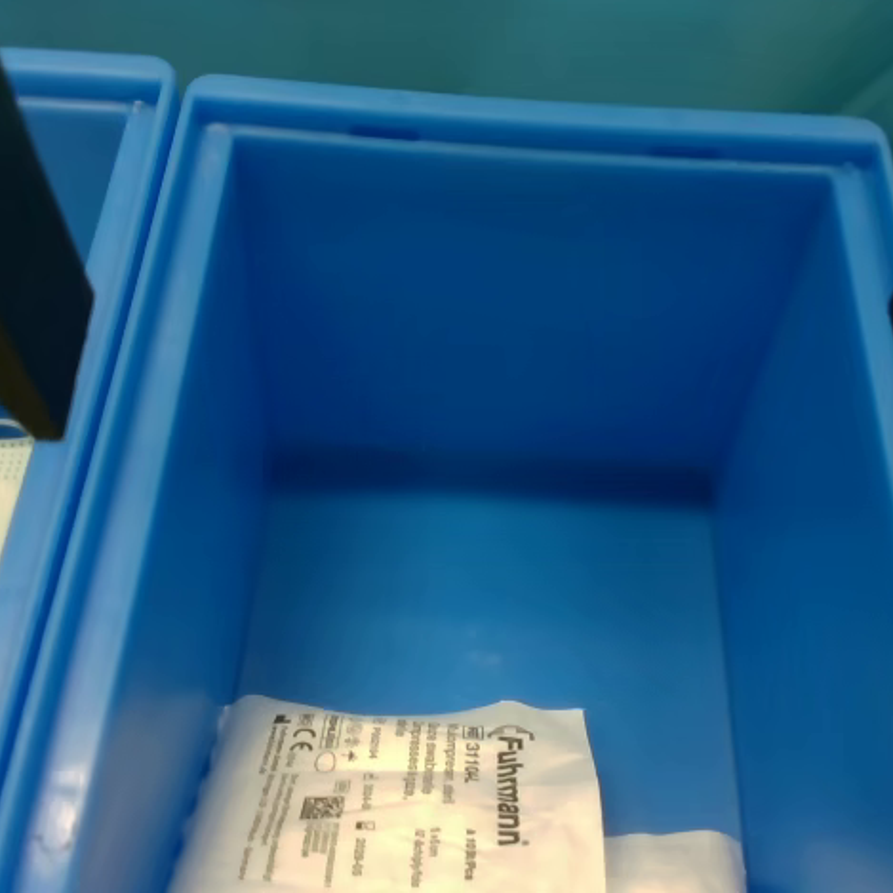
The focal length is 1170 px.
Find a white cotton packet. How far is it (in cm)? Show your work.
Position in the image: (476, 798)
Edges: (202, 794), (598, 794)
Apparent span = 598 - 202 = 396 px
Physical span ≈ 9.0 cm
Distance from the camera = focal length · physical span / apparent span = 1170 · 9.0 / 396 = 26.6 cm
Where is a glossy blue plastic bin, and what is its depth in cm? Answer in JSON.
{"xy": [507, 398], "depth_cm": 33.0}
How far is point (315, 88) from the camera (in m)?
0.26
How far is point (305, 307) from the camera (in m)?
0.30
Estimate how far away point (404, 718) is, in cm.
30.2
